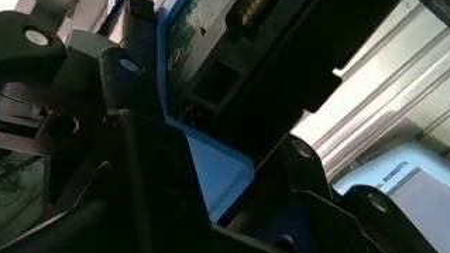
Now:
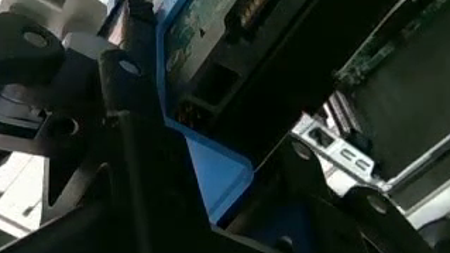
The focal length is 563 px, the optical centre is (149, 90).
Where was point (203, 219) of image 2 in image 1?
on the gripper
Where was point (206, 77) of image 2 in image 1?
moved
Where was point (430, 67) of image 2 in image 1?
out of view
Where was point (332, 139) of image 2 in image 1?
out of view
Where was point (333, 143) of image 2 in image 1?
out of view
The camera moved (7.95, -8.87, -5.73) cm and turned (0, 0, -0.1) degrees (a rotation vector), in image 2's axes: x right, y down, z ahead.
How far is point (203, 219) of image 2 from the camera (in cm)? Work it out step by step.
In image 1: it moves with the camera, so can't triangulate
Depth: about 8.2 cm
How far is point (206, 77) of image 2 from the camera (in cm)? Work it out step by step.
In image 1: it moved, so can't triangulate
Depth: about 12.7 cm
